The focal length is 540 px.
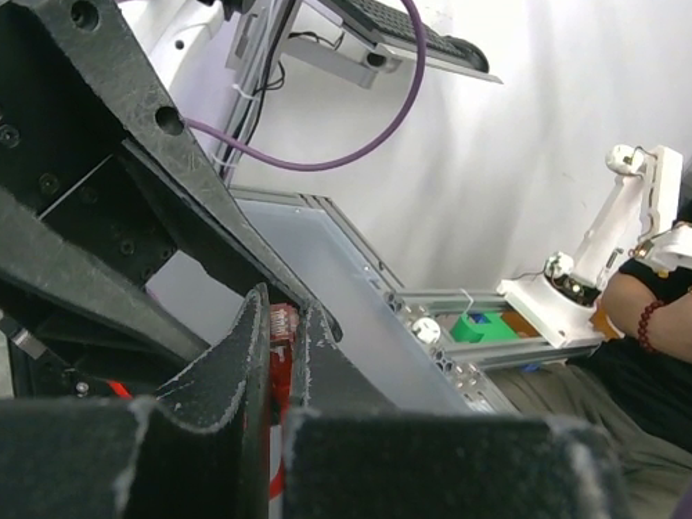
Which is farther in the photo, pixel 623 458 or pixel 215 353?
pixel 623 458

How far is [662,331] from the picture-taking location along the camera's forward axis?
0.85 metres

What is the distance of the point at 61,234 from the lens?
0.515 feet

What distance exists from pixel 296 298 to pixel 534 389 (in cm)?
85.5

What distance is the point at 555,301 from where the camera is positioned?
935mm

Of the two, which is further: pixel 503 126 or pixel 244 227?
pixel 503 126

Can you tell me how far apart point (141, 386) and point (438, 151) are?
1.13 meters

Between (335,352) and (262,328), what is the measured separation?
0.02 meters

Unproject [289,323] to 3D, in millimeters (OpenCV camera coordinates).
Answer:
(-13, 14, 121)

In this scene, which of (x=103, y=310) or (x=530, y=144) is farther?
(x=530, y=144)

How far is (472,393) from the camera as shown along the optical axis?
0.74 m

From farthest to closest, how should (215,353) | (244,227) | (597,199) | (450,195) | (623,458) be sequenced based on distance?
(597,199) > (450,195) > (623,458) > (244,227) > (215,353)

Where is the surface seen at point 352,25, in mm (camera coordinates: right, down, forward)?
(7, -259, 593)

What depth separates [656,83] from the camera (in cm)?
150.4

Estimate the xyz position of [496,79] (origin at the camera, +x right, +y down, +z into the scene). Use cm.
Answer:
(25.1, -30.2, 91.5)

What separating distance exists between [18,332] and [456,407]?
24.07 inches

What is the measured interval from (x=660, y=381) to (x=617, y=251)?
0.24 meters

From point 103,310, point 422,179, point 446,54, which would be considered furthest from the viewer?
point 422,179

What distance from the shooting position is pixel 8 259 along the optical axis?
4.80 inches

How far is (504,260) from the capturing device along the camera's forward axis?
5.533 feet

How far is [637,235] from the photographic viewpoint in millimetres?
901

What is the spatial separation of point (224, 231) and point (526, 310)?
0.87 m

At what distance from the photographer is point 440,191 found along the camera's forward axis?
1.32 meters
